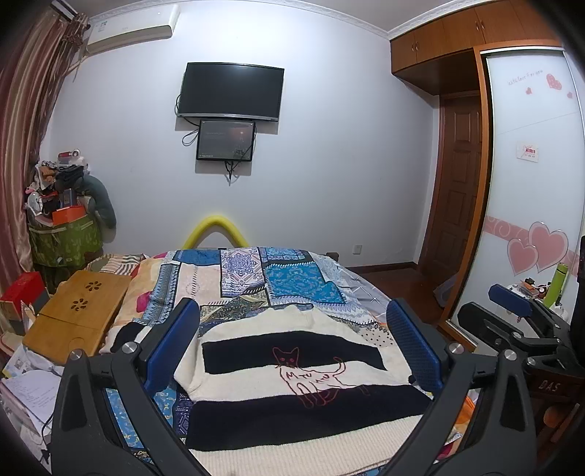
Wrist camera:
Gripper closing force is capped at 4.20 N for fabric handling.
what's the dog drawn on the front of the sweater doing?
It's a cat, not a dog, and it looks seated.
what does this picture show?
A gripper held out over a bed with a cream and black sweater laid flat on a patchwork cover.
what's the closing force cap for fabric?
4.20 N
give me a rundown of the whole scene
A bedroom seen past a black gripper with blue pads, with a striped sweater spread out on a bed covered in a patchwork spread. Two dark screens hang on the pale wall behind it, with an air conditioner up at the left. There's a brown door on the right and a pile of clothes and bags on the left.
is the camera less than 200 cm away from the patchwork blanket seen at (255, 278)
yes
